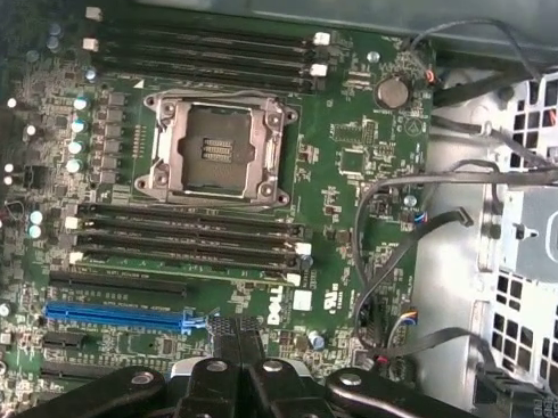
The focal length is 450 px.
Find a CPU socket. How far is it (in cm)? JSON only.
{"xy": [218, 142], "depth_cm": 30.1}
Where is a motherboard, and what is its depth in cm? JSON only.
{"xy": [193, 154], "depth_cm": 30.0}
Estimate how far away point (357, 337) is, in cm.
30.4
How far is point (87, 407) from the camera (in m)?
0.086
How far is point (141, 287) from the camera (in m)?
0.294
